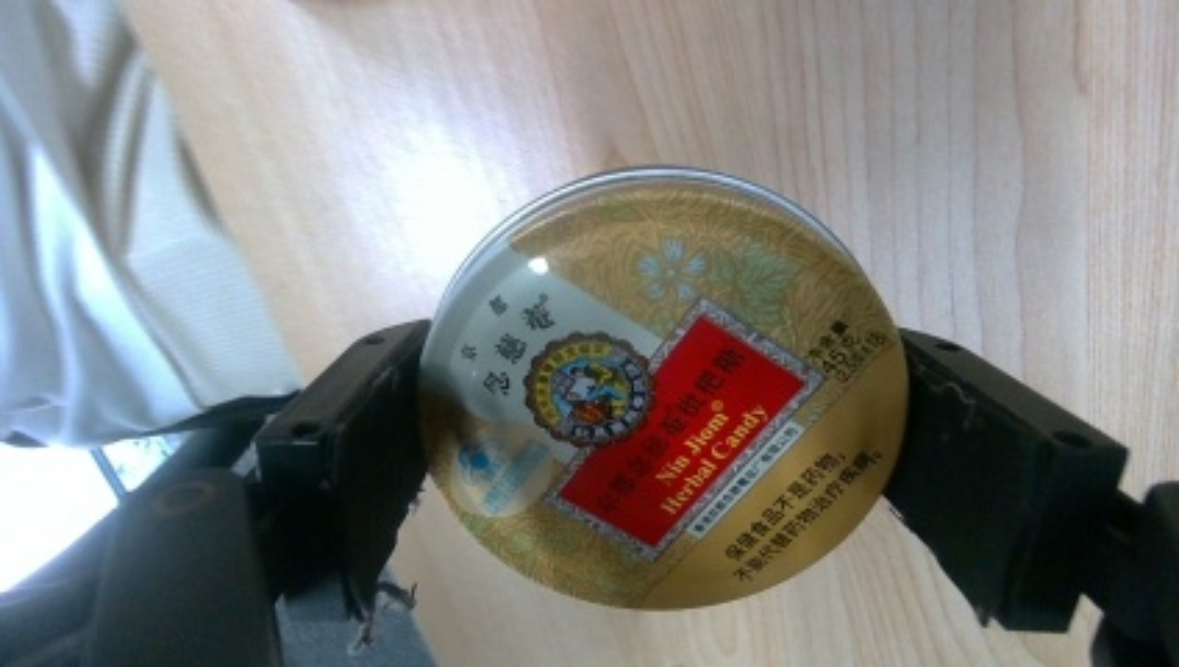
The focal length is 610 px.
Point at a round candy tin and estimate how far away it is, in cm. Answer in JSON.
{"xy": [665, 387], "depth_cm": 8.0}
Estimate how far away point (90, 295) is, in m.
0.229
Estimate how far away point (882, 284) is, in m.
0.190
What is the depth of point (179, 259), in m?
0.226
